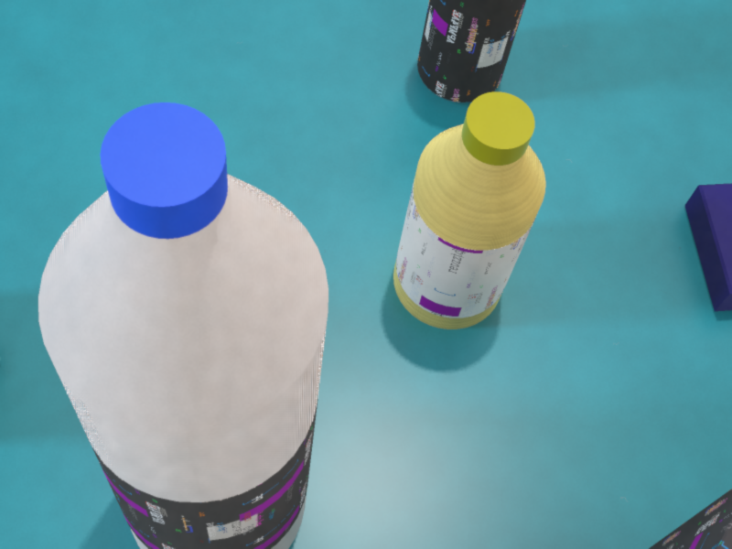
(1) For point x=151, y=11 and the bottle at x=469, y=214, whose distance to the camera is larger?
Solution: point x=151, y=11
(2) Depth estimate for point x=169, y=119, please.
Solution: approximately 26.6cm
(3) please estimate depth for point x=378, y=490
Solution: approximately 54.6cm
(4) Need the farther of point x=409, y=516 and point x=465, y=94 from the camera.
Solution: point x=465, y=94
